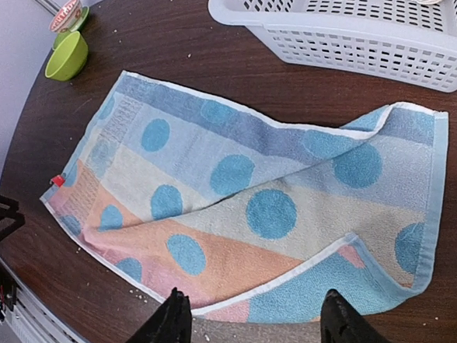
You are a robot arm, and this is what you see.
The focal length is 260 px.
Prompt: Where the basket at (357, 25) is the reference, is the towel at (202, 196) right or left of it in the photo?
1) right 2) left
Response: 2

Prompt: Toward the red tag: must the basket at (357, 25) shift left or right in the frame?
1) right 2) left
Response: 2

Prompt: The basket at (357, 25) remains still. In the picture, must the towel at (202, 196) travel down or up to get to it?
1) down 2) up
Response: 2

